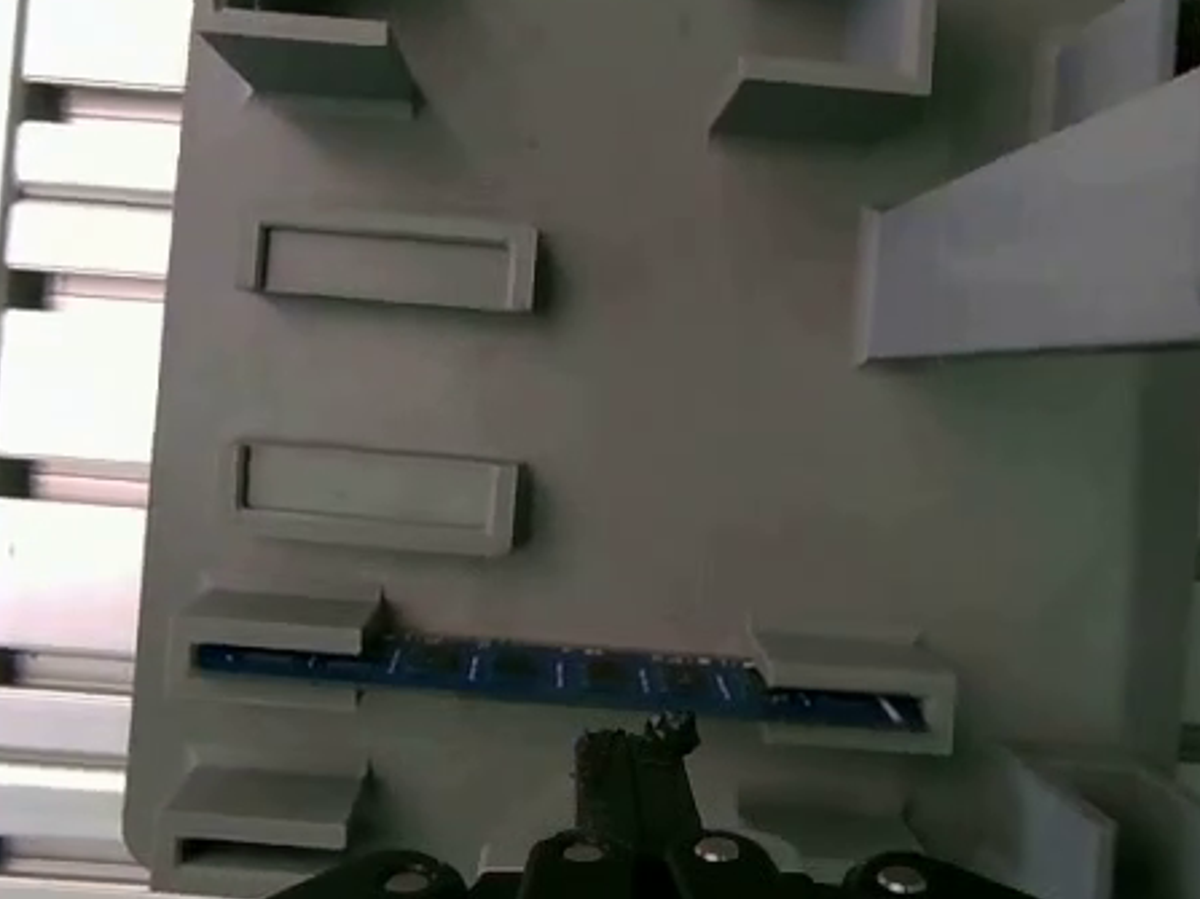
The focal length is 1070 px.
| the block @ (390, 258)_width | 1.7 cm. |
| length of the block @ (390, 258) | 5.6 cm. |
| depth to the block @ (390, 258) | 20.9 cm. |
